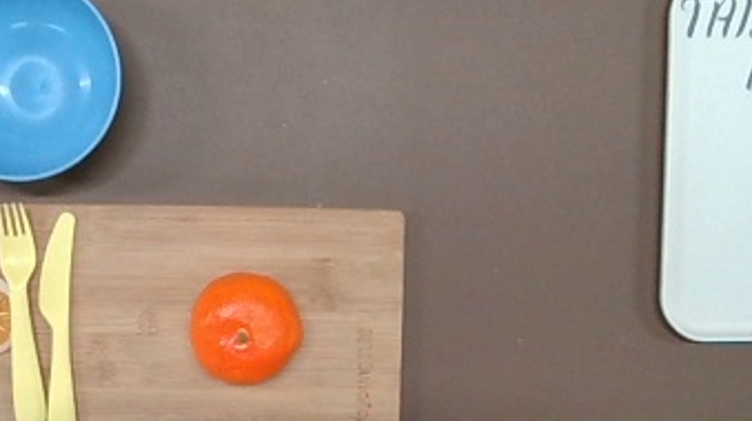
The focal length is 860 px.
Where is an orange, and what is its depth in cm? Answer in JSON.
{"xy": [245, 313], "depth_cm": 55.1}
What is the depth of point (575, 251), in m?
0.620
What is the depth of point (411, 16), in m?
0.604
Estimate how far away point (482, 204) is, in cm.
61.6
